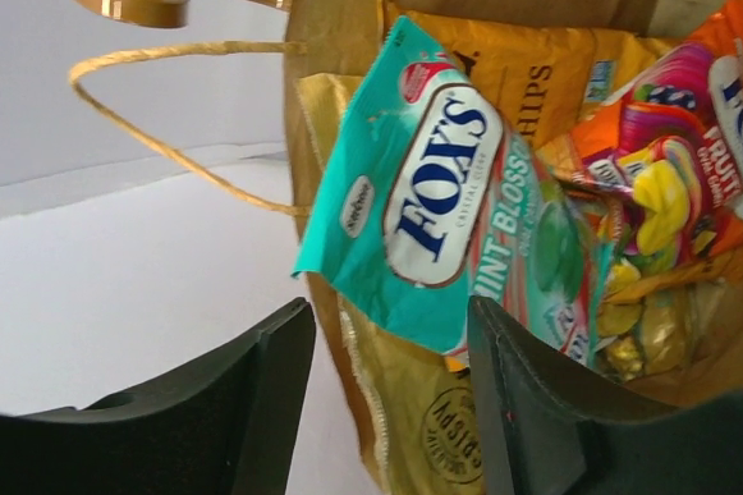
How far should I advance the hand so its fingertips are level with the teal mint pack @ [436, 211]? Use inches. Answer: 1.7 in.
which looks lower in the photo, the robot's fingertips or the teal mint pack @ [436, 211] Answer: The robot's fingertips.
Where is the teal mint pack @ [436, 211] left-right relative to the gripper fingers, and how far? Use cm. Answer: 1.6 cm right.
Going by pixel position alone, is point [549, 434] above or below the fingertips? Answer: Below.
